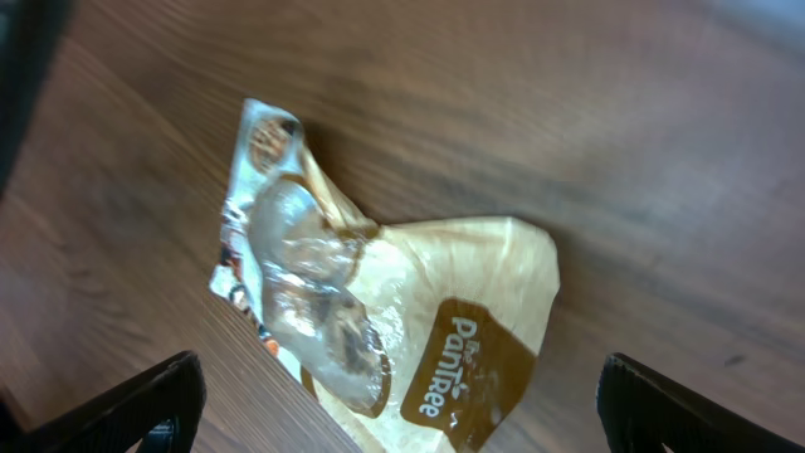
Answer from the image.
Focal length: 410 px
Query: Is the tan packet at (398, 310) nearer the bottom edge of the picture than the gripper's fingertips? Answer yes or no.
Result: no
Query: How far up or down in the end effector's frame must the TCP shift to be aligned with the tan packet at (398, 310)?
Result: down by 50 mm
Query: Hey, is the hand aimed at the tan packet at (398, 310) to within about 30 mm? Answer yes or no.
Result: no
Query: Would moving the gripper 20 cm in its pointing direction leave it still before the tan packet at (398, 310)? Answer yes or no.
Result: no
